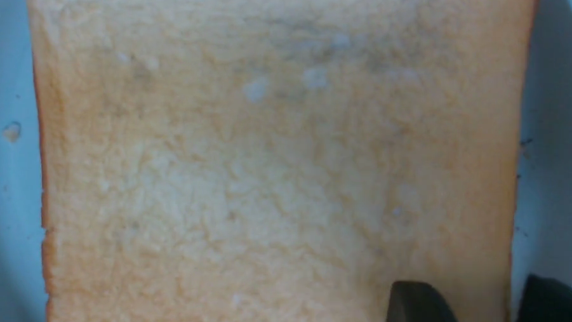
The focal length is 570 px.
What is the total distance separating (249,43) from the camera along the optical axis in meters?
0.130

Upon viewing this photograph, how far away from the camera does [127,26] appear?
0.132m

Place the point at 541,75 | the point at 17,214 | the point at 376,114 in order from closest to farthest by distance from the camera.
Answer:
the point at 376,114 < the point at 541,75 < the point at 17,214

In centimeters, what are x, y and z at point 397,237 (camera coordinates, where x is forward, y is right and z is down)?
(11.5, 2.2, 1.5)

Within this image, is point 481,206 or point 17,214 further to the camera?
point 17,214

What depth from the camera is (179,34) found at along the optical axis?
131 mm

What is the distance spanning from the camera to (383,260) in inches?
4.56

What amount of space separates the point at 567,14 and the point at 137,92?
4.27 inches

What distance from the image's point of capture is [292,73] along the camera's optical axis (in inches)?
4.58

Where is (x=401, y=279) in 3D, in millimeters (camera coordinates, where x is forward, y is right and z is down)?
(116, 23, 24)

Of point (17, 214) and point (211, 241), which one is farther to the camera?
point (17, 214)

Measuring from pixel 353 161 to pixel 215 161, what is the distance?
28 millimetres

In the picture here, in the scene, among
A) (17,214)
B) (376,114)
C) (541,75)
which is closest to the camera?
(376,114)

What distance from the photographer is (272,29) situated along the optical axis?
13.0 cm

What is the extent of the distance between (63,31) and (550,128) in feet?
0.422

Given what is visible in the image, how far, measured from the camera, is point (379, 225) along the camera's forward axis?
115 millimetres

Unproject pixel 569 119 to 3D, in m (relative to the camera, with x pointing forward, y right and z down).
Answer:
(0.157, 0.074, -0.011)

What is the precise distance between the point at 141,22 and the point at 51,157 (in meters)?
0.038

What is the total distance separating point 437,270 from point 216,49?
6.8cm

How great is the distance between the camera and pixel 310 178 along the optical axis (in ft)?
0.381

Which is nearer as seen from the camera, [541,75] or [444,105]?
[444,105]

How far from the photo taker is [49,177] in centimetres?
13.3

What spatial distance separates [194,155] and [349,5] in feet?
0.157
